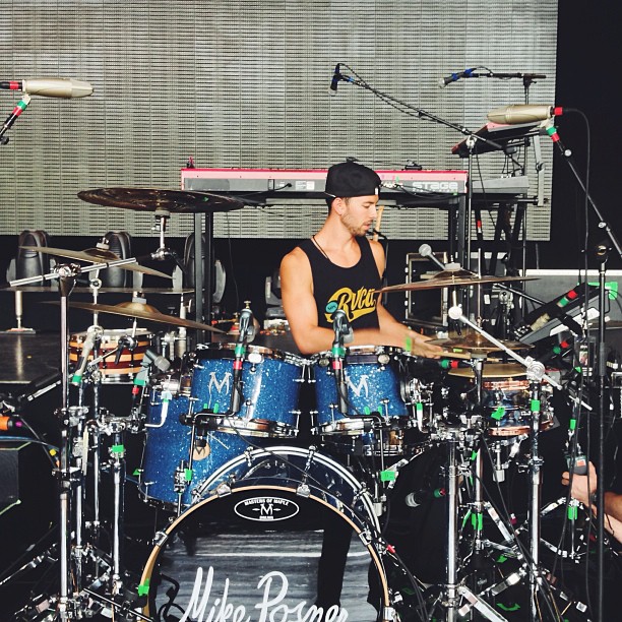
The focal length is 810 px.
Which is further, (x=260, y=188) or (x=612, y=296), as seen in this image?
(x=260, y=188)

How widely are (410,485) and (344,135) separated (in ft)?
16.2

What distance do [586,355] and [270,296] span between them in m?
4.02

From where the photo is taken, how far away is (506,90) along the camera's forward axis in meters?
7.69

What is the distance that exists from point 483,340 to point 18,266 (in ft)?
17.4

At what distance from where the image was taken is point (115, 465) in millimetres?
2725

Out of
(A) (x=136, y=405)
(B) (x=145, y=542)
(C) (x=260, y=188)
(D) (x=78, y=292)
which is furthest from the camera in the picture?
(D) (x=78, y=292)

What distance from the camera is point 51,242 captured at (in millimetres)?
8023

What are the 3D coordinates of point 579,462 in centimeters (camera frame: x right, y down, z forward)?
(95, 54, 288)

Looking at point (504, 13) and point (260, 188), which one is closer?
point (260, 188)

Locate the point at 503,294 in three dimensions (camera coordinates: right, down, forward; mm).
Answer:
(1059, -92, 4469)

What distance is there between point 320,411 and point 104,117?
6.00 metres

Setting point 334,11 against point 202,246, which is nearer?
point 202,246

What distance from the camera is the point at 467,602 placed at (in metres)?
2.47

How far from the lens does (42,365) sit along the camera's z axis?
189 inches

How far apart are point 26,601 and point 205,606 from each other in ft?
3.24

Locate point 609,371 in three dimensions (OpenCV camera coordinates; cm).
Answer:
(114, 23, 312)

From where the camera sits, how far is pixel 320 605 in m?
2.32

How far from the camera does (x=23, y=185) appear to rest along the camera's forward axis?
26.0 feet

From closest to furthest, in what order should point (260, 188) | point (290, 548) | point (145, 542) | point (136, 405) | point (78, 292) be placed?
point (290, 548) → point (136, 405) → point (145, 542) → point (260, 188) → point (78, 292)

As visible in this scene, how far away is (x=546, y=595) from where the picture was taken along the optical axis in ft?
8.44

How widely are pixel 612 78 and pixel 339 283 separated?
4663 mm

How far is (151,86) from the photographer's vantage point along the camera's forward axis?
7.80 metres
